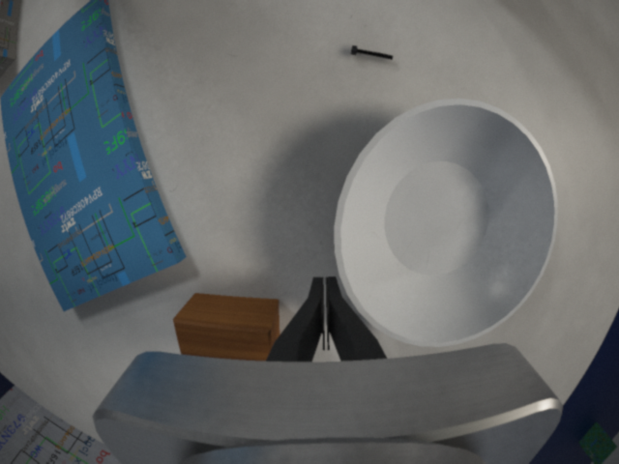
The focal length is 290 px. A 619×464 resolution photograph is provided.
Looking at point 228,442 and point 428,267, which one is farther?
point 428,267

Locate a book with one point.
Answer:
(84,165)

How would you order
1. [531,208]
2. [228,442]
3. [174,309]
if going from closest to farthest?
[228,442] < [531,208] < [174,309]

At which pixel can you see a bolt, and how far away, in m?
(370, 52), 0.133 m

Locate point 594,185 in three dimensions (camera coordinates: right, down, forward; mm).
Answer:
(225, -38, 146)

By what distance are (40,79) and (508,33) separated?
1.104ft

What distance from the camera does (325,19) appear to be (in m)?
0.13

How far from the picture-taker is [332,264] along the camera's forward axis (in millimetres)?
167

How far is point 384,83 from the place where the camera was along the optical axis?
141mm

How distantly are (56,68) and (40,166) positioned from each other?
73mm

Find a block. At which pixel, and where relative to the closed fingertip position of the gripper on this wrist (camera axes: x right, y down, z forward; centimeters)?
[227,327], offset (-5.1, 1.5, -1.4)

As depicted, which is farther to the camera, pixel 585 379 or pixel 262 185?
pixel 585 379

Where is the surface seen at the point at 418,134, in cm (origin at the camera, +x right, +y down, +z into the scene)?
(5.3, -4.8, 12.8)

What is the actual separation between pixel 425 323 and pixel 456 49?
0.16m

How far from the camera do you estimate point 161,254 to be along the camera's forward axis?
157 mm

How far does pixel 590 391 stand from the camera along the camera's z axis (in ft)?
3.81

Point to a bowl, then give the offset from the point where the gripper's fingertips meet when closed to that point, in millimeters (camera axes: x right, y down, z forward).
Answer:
(445, 222), offset (71, -39, 1)

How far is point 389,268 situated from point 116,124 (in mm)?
183

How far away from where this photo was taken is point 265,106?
146 millimetres

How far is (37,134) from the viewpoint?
0.14m

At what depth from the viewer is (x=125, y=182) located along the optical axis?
14.7 cm
